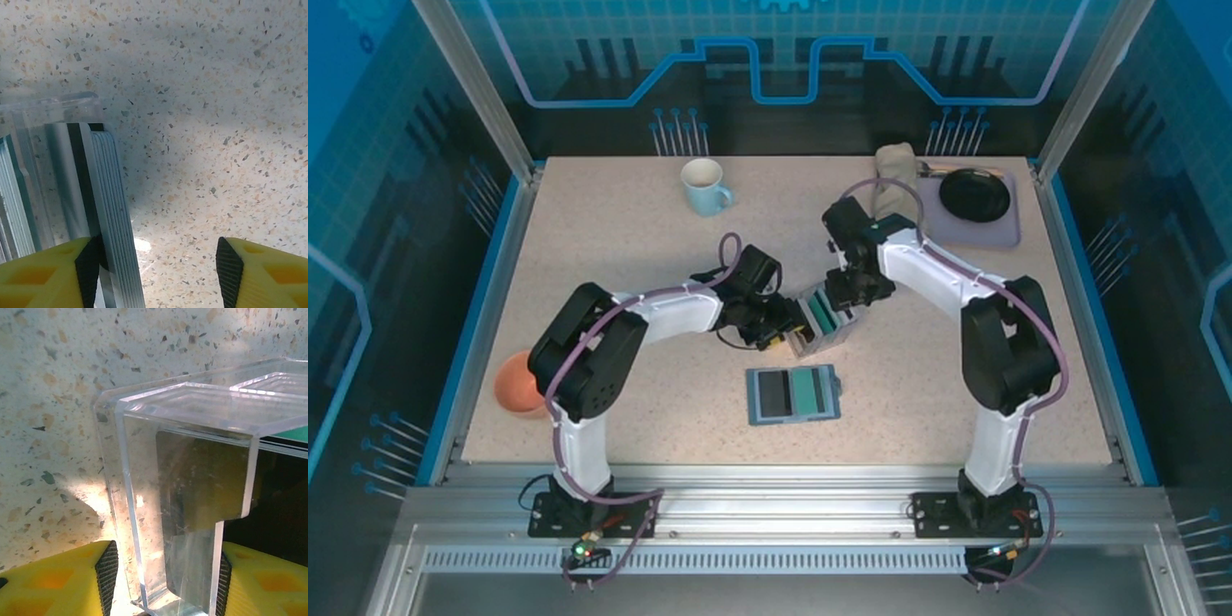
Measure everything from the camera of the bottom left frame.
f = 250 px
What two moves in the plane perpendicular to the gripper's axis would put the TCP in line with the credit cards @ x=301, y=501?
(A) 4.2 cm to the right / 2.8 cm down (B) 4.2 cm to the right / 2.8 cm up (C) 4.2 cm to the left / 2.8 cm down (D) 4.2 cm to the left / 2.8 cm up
B
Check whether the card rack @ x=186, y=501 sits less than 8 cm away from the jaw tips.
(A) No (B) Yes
B
